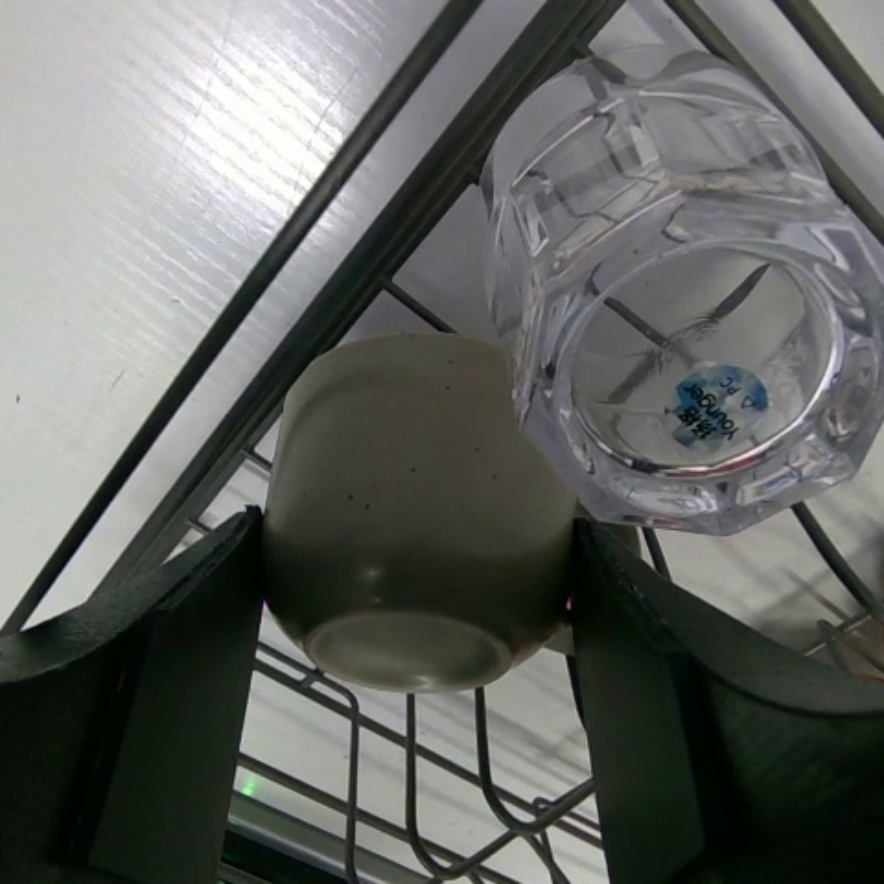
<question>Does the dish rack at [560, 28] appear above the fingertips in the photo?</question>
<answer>Yes.</answer>
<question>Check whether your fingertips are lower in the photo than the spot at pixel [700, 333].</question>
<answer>Yes.</answer>
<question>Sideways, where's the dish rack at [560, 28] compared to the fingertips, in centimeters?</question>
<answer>Should be 2.8 cm to the right.</answer>
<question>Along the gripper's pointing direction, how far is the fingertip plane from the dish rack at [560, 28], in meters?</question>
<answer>0.082 m or so.</answer>
